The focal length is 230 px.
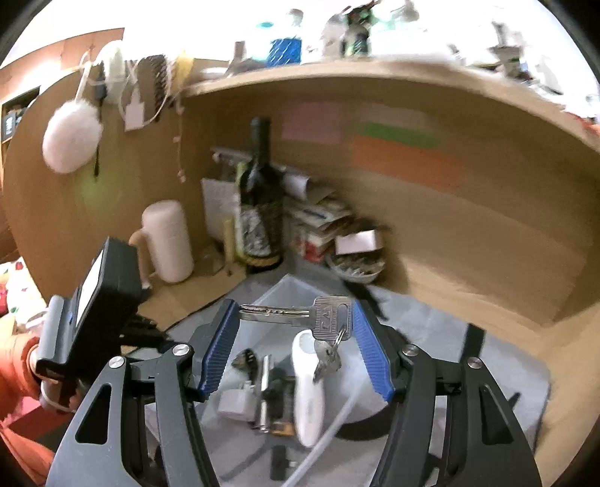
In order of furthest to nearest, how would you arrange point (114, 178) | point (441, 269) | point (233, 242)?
1. point (233, 242)
2. point (441, 269)
3. point (114, 178)

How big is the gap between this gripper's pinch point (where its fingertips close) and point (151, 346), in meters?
0.170

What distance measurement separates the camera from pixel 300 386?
0.229 meters

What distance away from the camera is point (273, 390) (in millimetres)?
223

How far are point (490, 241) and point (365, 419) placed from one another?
344 mm

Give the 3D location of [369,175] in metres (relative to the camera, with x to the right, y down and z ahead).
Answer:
(0.143, -0.139, 0.408)

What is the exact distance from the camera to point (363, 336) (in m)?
0.097

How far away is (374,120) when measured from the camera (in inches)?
13.93

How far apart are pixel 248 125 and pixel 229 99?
8.6 cm

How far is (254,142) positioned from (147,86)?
227 mm

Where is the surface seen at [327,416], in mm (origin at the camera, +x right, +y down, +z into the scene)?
(40, 197, 218)

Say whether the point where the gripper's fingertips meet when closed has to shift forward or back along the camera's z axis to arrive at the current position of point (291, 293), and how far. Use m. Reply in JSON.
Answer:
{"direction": "forward", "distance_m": 0.199}

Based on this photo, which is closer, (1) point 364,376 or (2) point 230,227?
(1) point 364,376

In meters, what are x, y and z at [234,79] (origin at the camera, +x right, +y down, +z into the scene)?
(-0.078, -0.223, 0.238)

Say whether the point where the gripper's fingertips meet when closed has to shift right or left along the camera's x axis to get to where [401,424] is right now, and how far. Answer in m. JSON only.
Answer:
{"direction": "right", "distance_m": 0.028}

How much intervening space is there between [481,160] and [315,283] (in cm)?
36.3

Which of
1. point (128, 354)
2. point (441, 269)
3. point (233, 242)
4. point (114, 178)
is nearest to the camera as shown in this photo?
point (128, 354)

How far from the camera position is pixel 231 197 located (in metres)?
0.451

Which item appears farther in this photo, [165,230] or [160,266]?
[160,266]

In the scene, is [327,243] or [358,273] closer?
[358,273]

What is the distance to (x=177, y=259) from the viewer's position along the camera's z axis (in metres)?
0.403

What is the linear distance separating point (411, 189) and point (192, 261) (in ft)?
1.453

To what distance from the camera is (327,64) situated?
6.52 inches

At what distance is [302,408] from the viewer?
0.207 meters

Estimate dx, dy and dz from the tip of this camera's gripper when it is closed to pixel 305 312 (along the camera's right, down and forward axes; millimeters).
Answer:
(5, -3, -11)

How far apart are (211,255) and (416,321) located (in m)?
0.447

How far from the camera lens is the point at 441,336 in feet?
1.007
